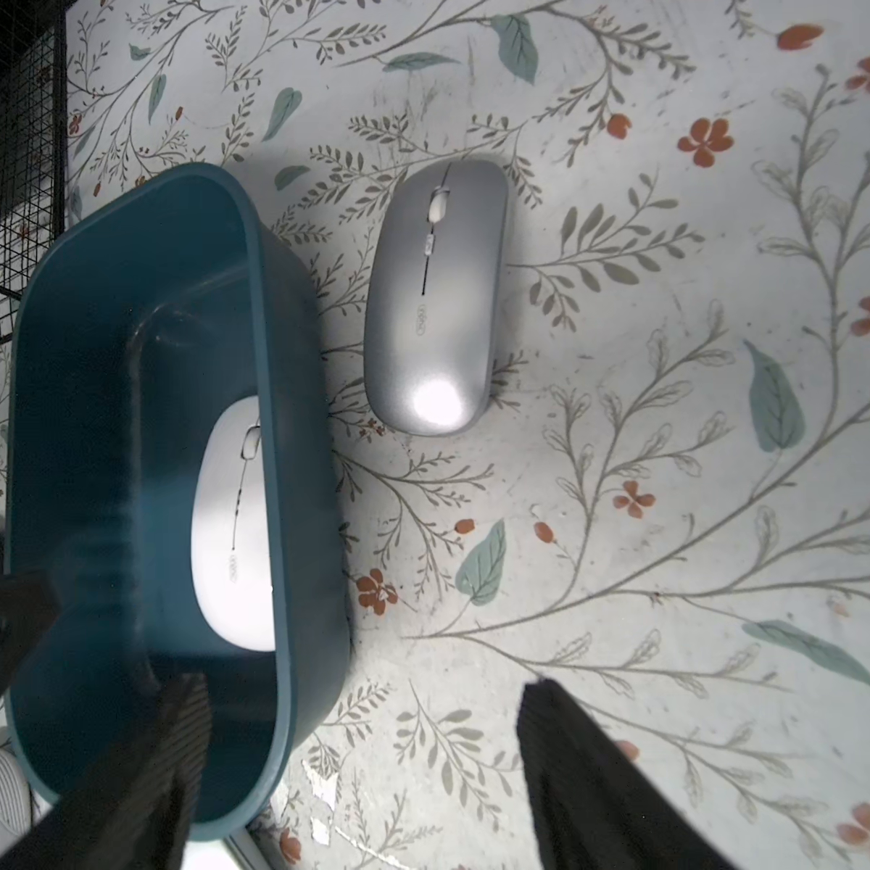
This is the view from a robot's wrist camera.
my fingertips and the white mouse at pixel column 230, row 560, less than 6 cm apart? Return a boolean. false
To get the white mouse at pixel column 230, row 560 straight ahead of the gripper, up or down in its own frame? down
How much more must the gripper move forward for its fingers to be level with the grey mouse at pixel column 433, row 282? approximately 13.7 cm
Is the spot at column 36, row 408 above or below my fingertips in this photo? above
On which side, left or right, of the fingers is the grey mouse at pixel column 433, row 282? right
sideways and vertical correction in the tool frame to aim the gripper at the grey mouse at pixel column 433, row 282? right 2.5 cm; up 4.8 cm
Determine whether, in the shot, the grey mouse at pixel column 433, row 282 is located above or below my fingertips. above
